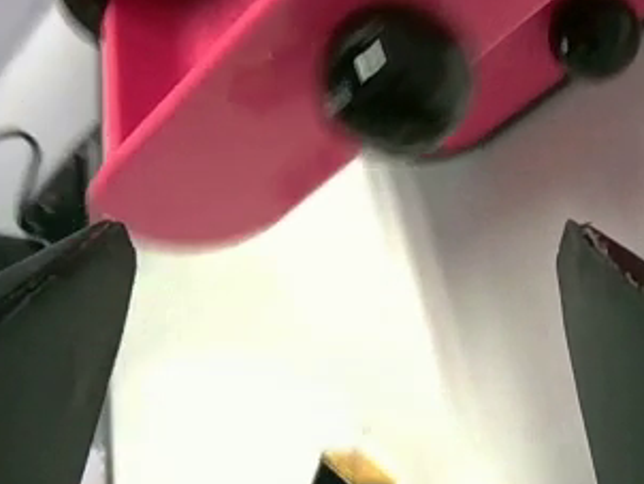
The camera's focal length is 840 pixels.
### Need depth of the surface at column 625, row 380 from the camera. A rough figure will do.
11 cm

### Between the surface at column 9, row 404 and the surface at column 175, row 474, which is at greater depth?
the surface at column 175, row 474

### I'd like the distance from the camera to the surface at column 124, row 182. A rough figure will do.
19 cm

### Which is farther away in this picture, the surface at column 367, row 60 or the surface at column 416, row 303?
the surface at column 416, row 303

